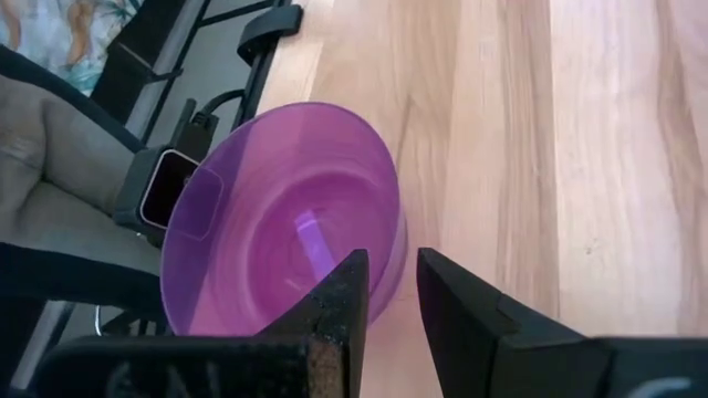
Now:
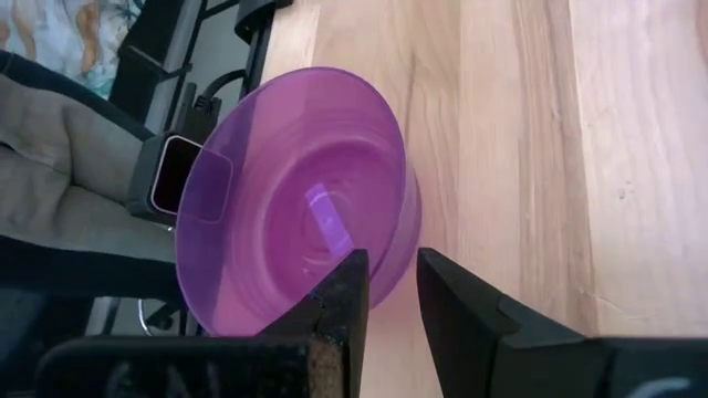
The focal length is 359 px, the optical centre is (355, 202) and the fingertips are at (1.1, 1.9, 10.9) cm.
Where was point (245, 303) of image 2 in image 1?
[222, 318]
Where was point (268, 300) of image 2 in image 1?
[246, 317]
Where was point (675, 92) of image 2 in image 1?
[637, 162]
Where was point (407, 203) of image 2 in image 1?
[399, 235]
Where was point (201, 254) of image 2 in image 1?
[185, 268]
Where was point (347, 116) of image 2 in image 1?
[341, 149]
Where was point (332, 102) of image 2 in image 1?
[329, 135]
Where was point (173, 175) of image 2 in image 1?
[164, 188]
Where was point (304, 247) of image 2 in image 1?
[289, 270]
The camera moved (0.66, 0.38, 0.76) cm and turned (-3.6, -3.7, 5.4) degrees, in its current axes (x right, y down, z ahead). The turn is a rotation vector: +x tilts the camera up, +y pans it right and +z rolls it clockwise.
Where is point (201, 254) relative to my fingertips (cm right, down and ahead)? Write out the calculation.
In image 1: (185, 268)
Lens distortion: small
Corrected for the turn = (185, 268) rotated by (3.6, 3.7, -5.4) degrees = (220, 257)
Disparity in x = 220 − 201 = 19 px
Pixels from centre = 220 − 355 = -135 px
Depth = (focal length × move right − pixels from centre × move ahead) / disparity = (359 × 0.66 − (-135) × 0.76) / 19 = (236.94 − (-102.6)) / 19 = 339.54 / 19 = 17.9 cm
Right of the camera = (x − centre x) × depth / focal length = (201 − 355) × 17.9 / 359 = -7.7 cm
Down from the camera = (y − centre y) × depth / focal length = (254 − 202) × 17.9 / 359 = 2.6 cm
Offset = (right, down, depth) − fingertips = (-7.7, 2.6, 17.9) − (1.1, 1.9, 10.9) = (-8.8, 0.7, 7.0) cm
Between the fingers? no
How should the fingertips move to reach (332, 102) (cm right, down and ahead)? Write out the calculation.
In image 1: (329, 135)
Lens distortion: small
Corrected for the turn = (329, 135) rotated by (3.6, 3.7, -5.4) degrees = (345, 113)
Disparity in x = 345 − 332 = 13 px
Pixels from centre = 345 − 355 = -10 px
Depth = (focal length × move right − pixels from centre × move ahead) / disparity = (359 × 0.66 − (-10) × 0.76) / 13 = (236.94 − (-7.6)) / 13 = 244.54 / 13 = 18.8 cm
Right of the camera = (x − centre x) × depth / focal length = (332 − 355) × 18.8 / 359 = -1.2 cm
Down from the camera = (y − centre y) × depth / focal length = (102 − 202) × 18.8 / 359 = -5.2 cm
Offset = (right, down, depth) − fingertips = (-1.2, -5.2, 18.8) − (1.1, 1.9, 10.9) = (-2.3, -7.1, 7.9) cm
Between the fingers? no
